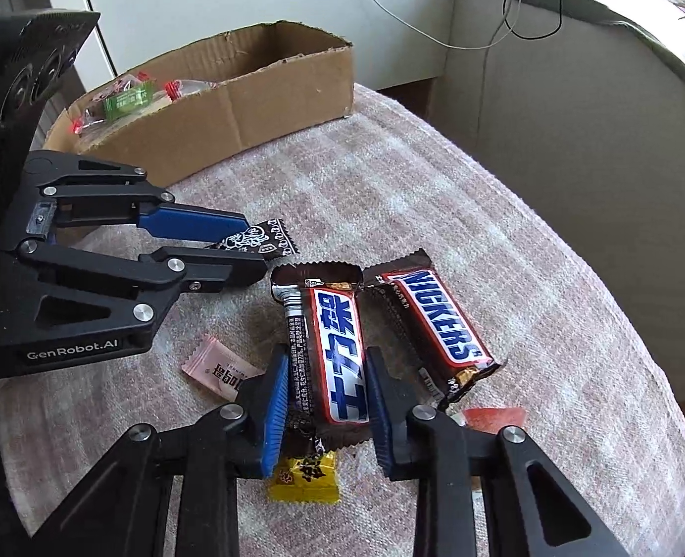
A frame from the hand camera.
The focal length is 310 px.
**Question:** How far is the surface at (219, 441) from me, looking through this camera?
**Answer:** 6.4 centimetres

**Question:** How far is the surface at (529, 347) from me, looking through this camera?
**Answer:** 13.4 centimetres

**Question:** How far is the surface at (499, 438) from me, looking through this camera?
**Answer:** 6.8 centimetres

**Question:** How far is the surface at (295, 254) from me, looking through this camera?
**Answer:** 16.0 centimetres

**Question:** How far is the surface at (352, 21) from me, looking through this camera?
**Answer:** 35.7 centimetres

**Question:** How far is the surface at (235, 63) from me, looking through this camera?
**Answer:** 26.6 centimetres

